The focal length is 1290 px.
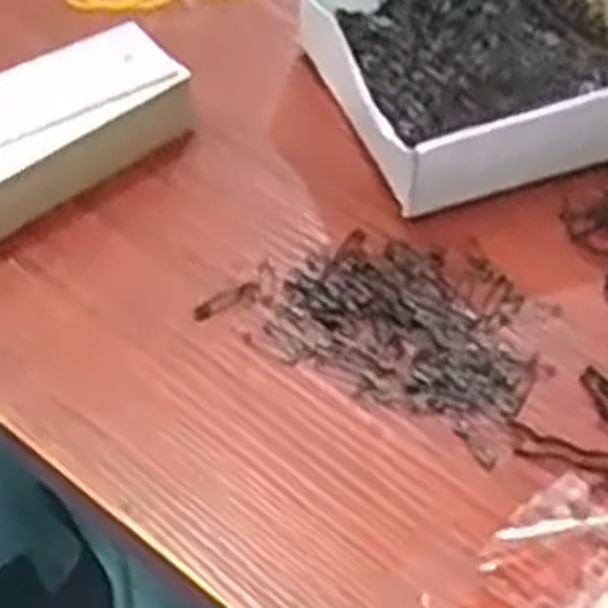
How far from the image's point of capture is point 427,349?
38.5 cm

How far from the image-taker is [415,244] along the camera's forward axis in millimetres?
418

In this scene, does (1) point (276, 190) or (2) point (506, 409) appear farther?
(1) point (276, 190)

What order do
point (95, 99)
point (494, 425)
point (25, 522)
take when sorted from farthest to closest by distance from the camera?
point (25, 522) → point (95, 99) → point (494, 425)

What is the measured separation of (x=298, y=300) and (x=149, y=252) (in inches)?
2.06

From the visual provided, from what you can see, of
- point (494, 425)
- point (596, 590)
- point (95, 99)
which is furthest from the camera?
point (95, 99)

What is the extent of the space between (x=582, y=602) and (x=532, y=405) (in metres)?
0.065

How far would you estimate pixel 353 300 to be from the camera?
0.398m

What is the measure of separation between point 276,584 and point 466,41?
0.735 feet

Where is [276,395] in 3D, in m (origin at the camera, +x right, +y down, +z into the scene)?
(-0.008, 0.026, 0.372)

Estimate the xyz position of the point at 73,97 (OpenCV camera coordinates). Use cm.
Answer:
(-7.5, -6.7, 42.3)

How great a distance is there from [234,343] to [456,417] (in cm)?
6.9

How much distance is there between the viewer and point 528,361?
38.3cm

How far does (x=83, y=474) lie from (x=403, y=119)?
16.7 cm

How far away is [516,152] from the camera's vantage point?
16.47 inches

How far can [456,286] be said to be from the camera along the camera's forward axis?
404 mm

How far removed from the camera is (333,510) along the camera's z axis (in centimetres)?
34.5

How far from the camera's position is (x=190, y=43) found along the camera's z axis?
488mm

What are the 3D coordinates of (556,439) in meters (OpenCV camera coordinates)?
(0.069, 0.038, 0.362)

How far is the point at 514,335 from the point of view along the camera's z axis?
39.1cm

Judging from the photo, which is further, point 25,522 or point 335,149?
point 25,522

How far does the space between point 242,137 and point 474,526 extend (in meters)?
0.178

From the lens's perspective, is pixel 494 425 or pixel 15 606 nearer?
pixel 494 425
